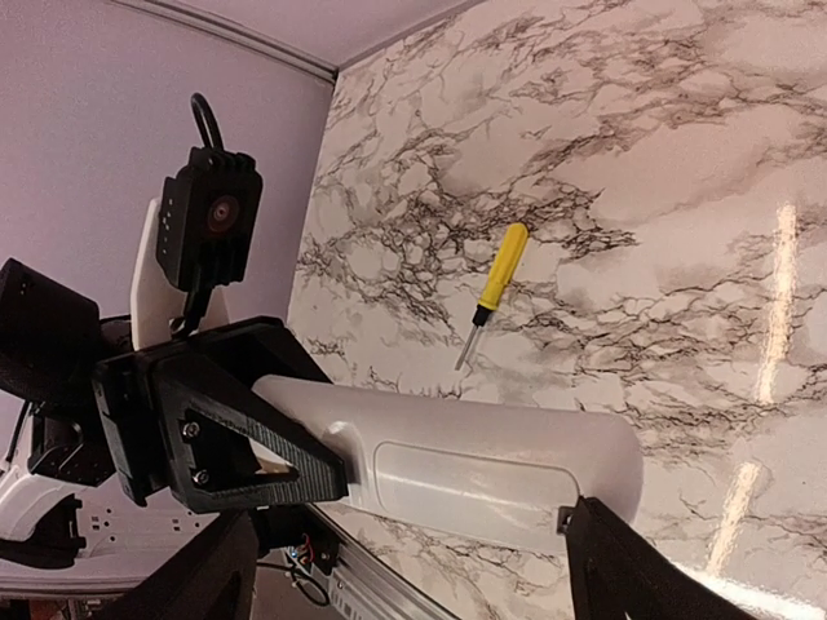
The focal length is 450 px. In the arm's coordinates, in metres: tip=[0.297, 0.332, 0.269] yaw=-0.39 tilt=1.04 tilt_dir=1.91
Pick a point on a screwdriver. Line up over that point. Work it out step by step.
Screwdriver: at (507, 258)
Spot straight below the gripper: (483, 510)
Error right in the picture: about -0.139 m (as if seen from straight overhead; perspective puts the point's pixel right of the landing spot)
Error up in the picture: about 0.158 m
Picture right, in the arm's axes = (cos(yaw), sin(yaw)) = (cos(-0.39), sin(-0.39)) = (0.925, -0.380)
Picture up, in the arm's axes = (-sin(yaw), cos(yaw)) = (0.380, 0.925)
Move = error right * picture right + error up * picture up = -0.139 * (0.925, -0.380) + 0.158 * (0.380, 0.925) = (-0.069, 0.199) m
Goal = tip + move = (0.297, 0.332) + (-0.069, 0.199) = (0.228, 0.531) m
Length of the move = sqrt((-0.069)^2 + 0.199^2) = 0.211 m
Lined up before the move (within 0.02 m)? 0.211 >= 0.02, so no
